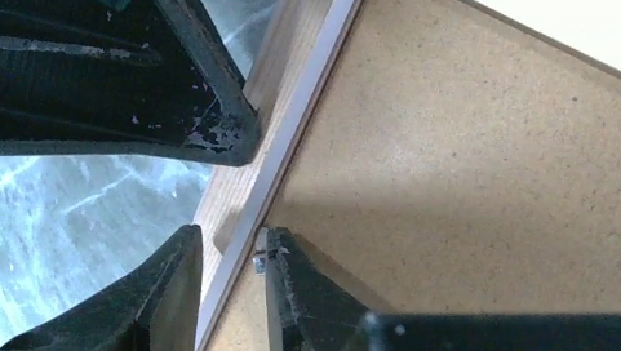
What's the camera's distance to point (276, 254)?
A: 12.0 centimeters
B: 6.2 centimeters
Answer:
A: 12.0 centimeters
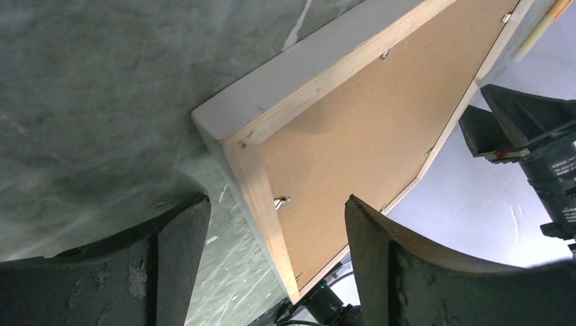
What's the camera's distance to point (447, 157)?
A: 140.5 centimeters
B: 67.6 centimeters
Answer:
B: 67.6 centimeters
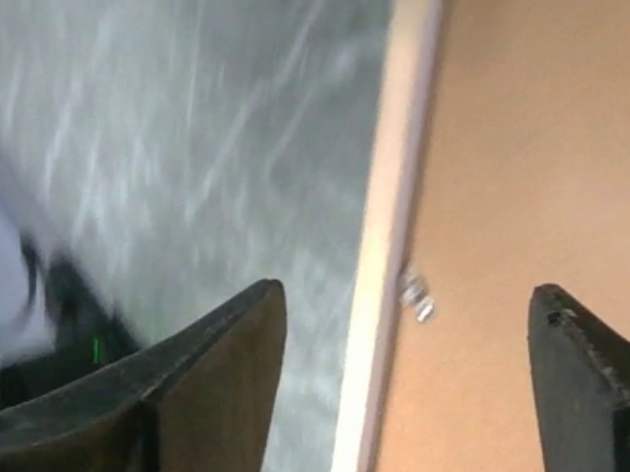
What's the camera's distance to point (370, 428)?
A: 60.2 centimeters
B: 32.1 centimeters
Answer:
B: 32.1 centimeters
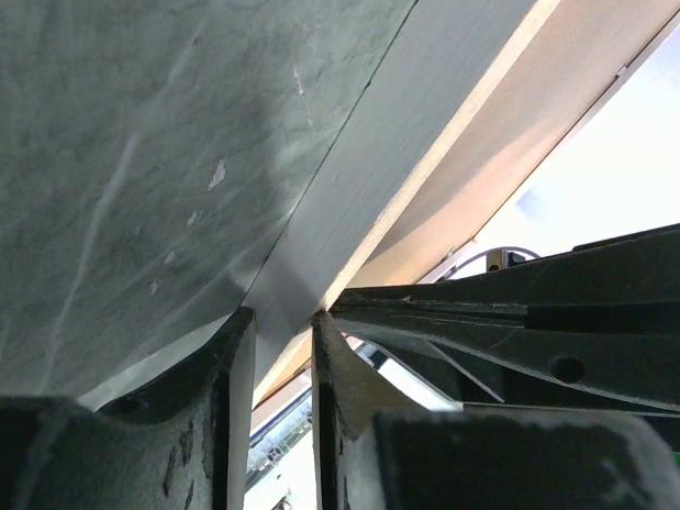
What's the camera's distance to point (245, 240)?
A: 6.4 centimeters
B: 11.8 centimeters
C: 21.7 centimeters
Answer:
B: 11.8 centimeters
